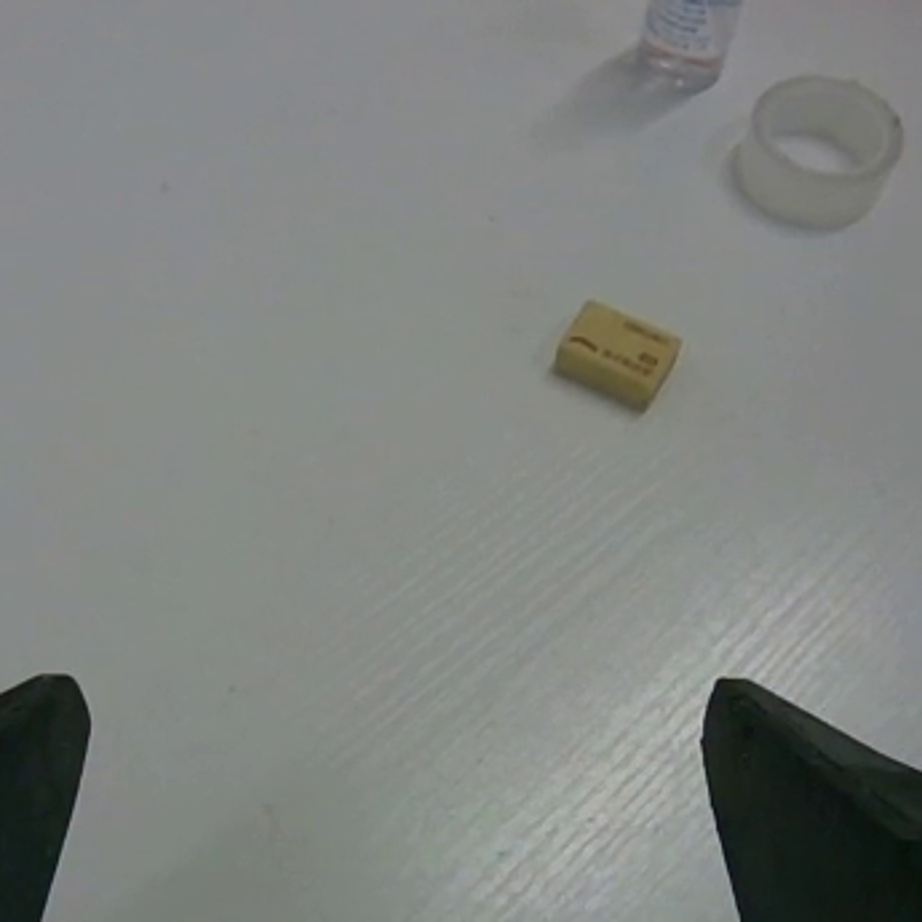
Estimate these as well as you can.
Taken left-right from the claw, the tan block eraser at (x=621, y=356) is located 6.3 cm to the right.
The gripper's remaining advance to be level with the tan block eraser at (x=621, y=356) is 16.7 cm.
